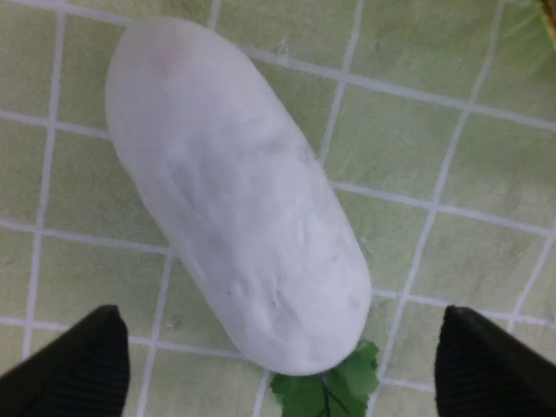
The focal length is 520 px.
Query: I'd like the distance from the camera to point (475,279). [cm] Reply in plain English.
Result: Depth: 22 cm.
Query: Could you work out the distance between point (191,178) and point (412,95), in cm? Reply in plain English.
Result: Best guess: 9 cm.
Query: Can you measure point (450,237) to point (212,387), in cm? Reply in plain English.
Result: It's about 12 cm.
Query: closest to cam between point (202,128) and point (349,36)? Reply in plain English.
Result: Point (202,128) sits closer.
